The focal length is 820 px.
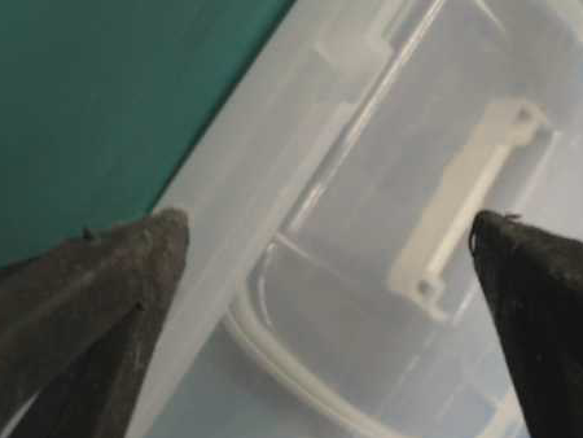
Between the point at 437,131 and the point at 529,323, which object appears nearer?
the point at 529,323

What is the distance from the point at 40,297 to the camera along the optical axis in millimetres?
110

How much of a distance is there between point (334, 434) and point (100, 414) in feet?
0.476

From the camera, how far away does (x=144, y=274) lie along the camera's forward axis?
14.1 centimetres

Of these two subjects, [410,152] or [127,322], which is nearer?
[127,322]

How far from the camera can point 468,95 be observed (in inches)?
10.55

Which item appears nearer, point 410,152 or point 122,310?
point 122,310

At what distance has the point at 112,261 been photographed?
12.8 cm

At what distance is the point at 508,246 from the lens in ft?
0.469

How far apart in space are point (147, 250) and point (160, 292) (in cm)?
1.2

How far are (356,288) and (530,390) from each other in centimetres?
12.4

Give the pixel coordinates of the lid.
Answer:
(469, 182)

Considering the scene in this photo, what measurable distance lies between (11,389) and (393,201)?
17.6cm

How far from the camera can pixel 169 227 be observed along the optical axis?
0.154 m

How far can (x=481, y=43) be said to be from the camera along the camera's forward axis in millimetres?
268

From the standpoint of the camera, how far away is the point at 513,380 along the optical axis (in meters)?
0.144

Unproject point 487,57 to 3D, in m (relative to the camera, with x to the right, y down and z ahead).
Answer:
(0.065, -0.054, 0.270)

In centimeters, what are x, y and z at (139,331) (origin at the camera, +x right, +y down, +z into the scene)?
(-2.6, 1.9, 14.3)
